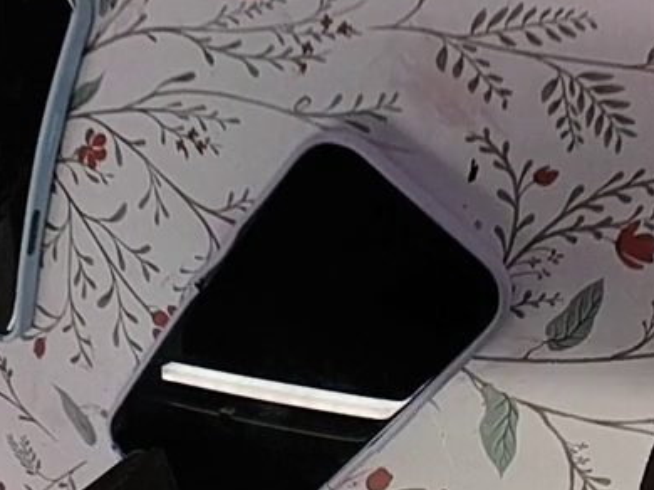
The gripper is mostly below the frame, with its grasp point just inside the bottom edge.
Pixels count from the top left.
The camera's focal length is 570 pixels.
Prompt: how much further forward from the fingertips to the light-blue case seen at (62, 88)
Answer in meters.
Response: 0.124 meters

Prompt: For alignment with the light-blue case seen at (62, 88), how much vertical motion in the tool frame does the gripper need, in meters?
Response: up 0.044 meters

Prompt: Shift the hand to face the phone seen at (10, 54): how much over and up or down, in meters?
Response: left 0.153 meters / up 0.059 meters

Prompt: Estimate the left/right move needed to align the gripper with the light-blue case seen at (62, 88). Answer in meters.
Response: left 0.127 meters

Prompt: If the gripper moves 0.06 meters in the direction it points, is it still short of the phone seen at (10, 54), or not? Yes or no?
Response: yes

